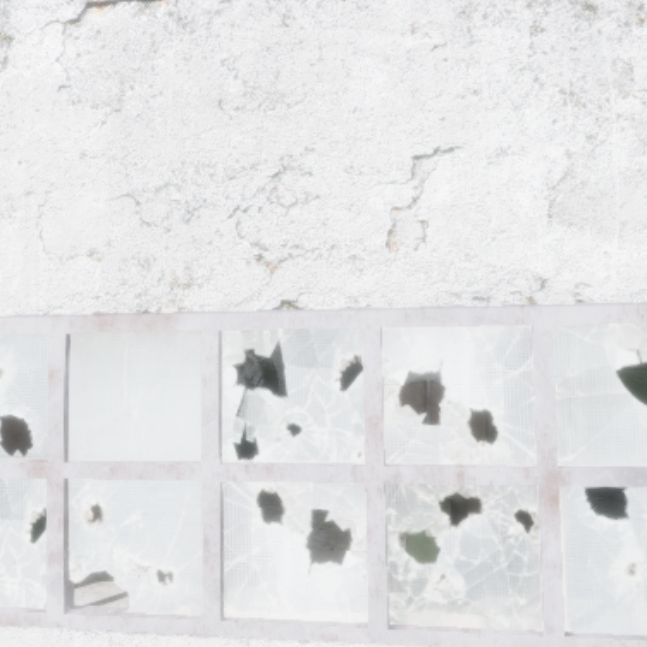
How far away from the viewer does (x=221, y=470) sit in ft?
15.2

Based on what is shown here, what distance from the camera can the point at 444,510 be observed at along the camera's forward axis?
10.0m

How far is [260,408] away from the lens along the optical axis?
19215mm

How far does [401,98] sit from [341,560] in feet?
31.7

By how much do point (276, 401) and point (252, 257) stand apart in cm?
1802

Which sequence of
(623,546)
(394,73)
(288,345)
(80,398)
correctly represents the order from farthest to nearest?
1. (288,345)
2. (80,398)
3. (623,546)
4. (394,73)

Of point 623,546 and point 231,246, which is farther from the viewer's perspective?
point 623,546

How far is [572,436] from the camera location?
18.8 meters

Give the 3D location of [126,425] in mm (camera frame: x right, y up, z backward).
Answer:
(-3939, -1996, -12201)

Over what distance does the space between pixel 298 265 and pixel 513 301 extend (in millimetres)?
1669

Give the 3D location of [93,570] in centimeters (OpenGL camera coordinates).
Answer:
(-429, -462, -1184)

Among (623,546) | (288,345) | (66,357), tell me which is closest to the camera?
(66,357)

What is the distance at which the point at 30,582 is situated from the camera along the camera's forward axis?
11.5 m

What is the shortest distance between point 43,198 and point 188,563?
8990mm

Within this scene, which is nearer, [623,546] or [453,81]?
[453,81]

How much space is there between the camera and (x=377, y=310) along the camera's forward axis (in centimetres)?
425

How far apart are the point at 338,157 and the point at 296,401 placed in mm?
18204

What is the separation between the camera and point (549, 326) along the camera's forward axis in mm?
3943

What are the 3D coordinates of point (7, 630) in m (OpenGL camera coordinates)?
(-2.48, -2.41, -5.09)

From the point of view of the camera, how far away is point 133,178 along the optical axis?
4.61m

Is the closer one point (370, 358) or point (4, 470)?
point (370, 358)

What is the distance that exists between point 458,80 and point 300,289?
2.03 m

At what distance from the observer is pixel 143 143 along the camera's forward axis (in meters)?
4.58
